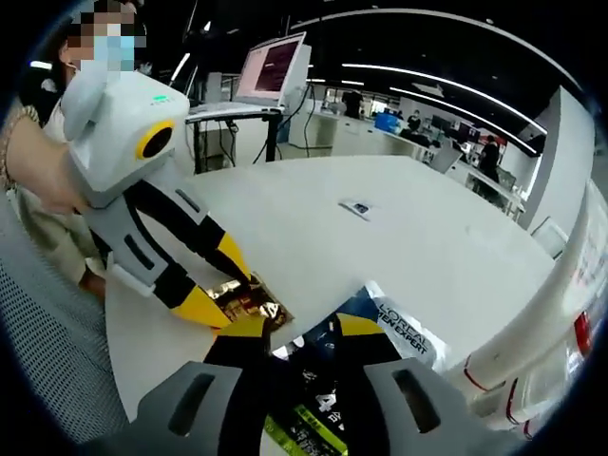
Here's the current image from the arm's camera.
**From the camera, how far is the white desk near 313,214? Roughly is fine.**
It's roughly 298 millimeters from the lens.

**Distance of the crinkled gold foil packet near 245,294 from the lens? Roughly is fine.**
It's about 169 millimeters away.

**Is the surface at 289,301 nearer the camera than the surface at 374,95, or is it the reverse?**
The closer one is the surface at 289,301.

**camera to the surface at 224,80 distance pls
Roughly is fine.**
Its depth is about 3768 millimeters.

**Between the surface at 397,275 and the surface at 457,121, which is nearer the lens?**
Going with the surface at 397,275.

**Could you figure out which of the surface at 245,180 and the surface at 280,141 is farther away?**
It's the surface at 280,141.

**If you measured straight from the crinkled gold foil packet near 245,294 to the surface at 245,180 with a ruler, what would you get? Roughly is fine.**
The distance is about 258 millimeters.

